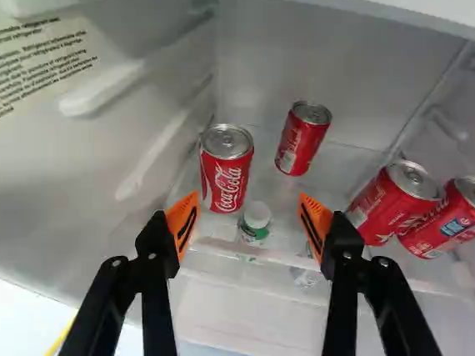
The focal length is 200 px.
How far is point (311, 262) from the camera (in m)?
0.230
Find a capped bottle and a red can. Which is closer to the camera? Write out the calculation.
Capped bottle: pixel (256, 221), depth: about 29.8 cm
Red can: pixel (227, 174), depth: about 20.2 cm
Depths: 20.2 < 29.8
Closer: red can
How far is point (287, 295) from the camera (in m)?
0.356
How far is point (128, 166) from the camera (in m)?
0.175
